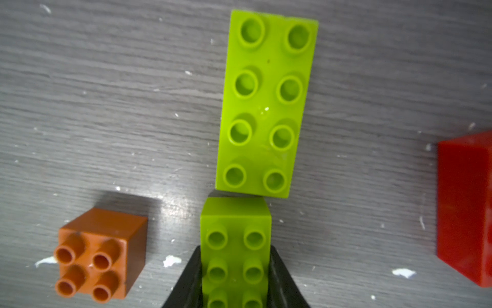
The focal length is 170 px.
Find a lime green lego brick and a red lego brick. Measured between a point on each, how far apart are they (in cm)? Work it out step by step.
Lime green lego brick: pixel (234, 219), depth ≈ 7.4 cm
Red lego brick: pixel (100, 251), depth ≈ 7.6 cm
Difference in the image plane ≈ 6.1 cm
Depth difference = 7.6 − 7.4 = 0.2 cm
Total distance = √(difference in the image plane² + depth difference²) = √(6.1² + 0.2²) = 6.1 cm
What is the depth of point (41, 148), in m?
0.091
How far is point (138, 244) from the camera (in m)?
0.090
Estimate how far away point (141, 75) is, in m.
0.083
